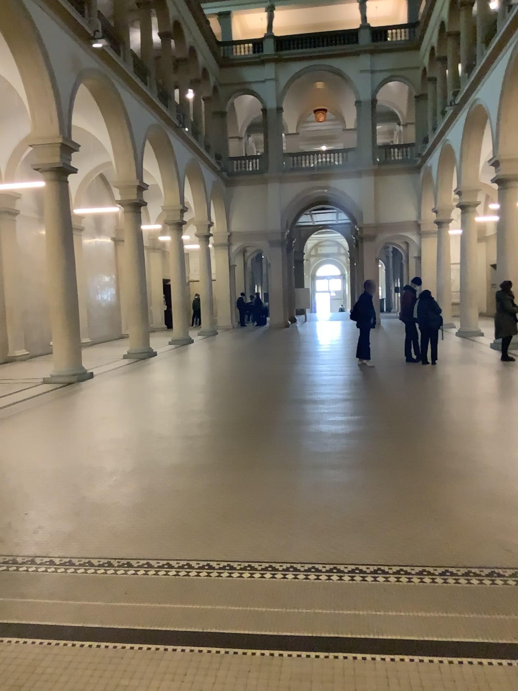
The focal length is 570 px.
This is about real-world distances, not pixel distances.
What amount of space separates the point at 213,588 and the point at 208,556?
1.29 ft

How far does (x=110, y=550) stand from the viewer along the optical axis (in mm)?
3557

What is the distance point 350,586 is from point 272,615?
490 millimetres

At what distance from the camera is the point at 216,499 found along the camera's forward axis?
438cm

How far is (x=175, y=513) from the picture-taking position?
4.15 m

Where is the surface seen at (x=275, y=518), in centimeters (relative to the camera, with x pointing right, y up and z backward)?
(12, -126, -399)

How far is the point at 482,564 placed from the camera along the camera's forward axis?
10.6 ft

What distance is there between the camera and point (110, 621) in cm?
282

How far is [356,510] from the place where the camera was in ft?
13.4

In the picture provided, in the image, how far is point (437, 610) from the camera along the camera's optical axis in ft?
9.14

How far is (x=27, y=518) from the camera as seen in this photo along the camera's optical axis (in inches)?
162

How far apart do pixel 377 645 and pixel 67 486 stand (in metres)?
3.02

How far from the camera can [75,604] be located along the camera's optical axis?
2.96 m

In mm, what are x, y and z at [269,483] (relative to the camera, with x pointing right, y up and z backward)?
(98, -1190, -4684)

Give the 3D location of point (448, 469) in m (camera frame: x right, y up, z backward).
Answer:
(1.59, -1.10, -4.78)
